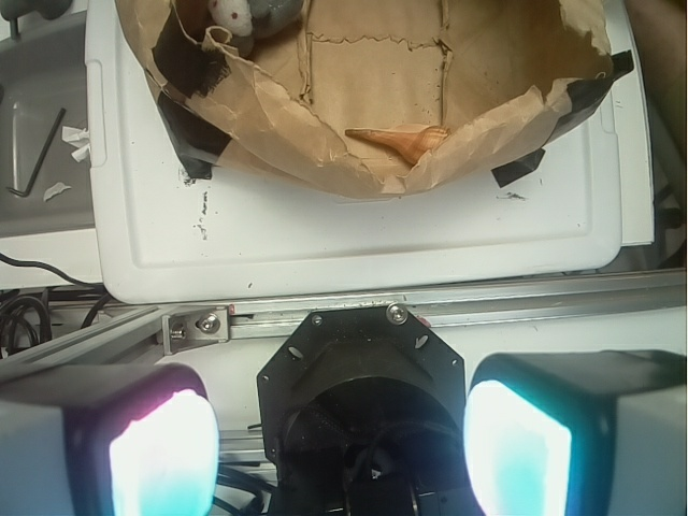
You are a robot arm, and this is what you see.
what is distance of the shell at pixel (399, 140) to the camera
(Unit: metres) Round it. Around 0.26 m
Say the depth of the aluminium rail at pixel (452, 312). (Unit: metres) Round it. Around 0.26 m
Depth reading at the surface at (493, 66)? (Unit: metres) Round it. Around 0.27 m
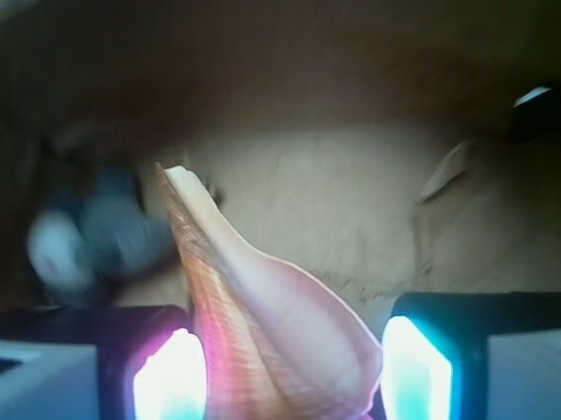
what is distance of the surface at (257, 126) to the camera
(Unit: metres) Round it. Around 0.17 m
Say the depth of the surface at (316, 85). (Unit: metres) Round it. Around 0.16 m
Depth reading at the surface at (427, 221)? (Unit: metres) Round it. Around 0.14 m
